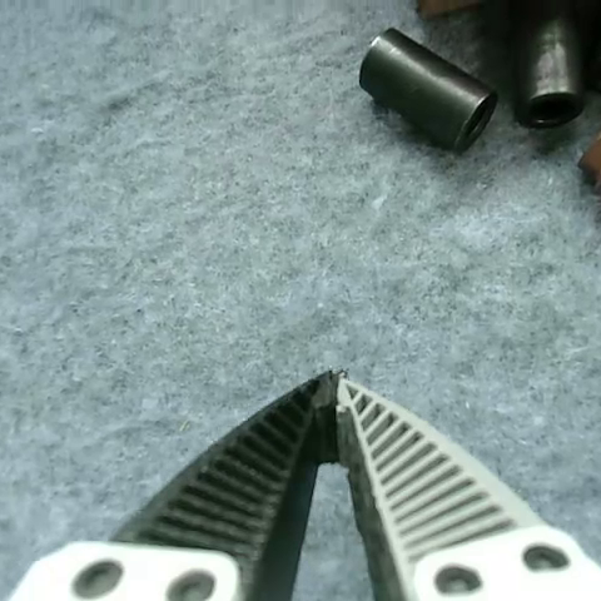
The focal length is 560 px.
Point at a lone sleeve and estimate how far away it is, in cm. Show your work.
Location: (427, 89)
Opposite edges: (366, 54), (484, 129)
Size in pixels = sqrt((484 - 366)^2 + (129 - 54)^2) = 140 px
Physical size: about 3.7 cm
Depth = focal length * physical size / size in pixels = 560 * 3.7 / 140 = 14.8 cm
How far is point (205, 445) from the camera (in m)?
0.151
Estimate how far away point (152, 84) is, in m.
0.175
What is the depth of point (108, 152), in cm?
17.3
